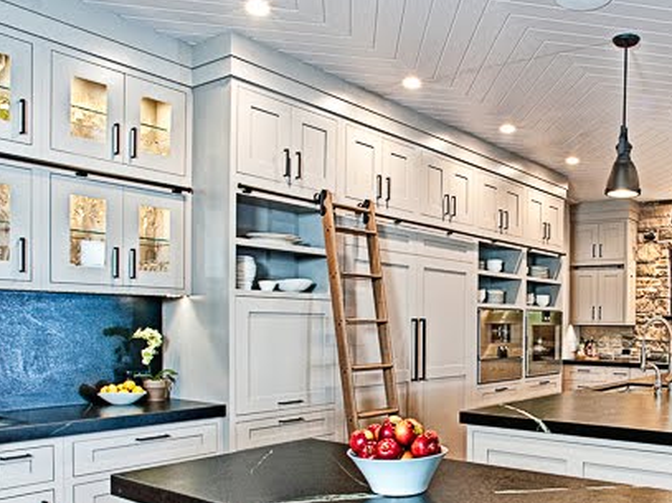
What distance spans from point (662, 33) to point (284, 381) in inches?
109

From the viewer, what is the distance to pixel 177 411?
3725 millimetres

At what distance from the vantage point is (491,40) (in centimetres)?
380

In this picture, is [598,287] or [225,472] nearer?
[225,472]

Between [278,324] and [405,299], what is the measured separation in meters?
1.16

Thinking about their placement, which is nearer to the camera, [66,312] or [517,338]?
[66,312]

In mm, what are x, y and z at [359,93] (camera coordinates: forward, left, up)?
(4779, -198, 989)

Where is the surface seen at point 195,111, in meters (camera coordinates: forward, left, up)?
(4.30, 0.70, 0.74)

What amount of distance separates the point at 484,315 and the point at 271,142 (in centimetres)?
246

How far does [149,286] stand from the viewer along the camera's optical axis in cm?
401

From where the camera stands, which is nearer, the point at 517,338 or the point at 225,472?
the point at 225,472

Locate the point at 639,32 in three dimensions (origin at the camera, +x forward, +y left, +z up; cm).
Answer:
(345, -153, 110)

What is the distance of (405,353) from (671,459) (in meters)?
2.48

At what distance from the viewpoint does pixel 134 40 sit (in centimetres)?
408

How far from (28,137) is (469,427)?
242 cm

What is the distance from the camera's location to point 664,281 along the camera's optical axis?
24.7ft

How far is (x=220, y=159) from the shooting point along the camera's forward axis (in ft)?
13.5

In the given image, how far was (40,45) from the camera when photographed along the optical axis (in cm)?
375

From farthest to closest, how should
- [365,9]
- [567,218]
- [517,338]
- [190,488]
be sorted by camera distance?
[567,218] → [517,338] → [365,9] → [190,488]

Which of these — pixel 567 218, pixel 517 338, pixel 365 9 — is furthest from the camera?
pixel 567 218

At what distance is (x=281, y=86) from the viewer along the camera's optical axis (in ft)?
14.2

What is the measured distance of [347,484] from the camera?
198 centimetres

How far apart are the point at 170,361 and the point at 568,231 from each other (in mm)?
5205
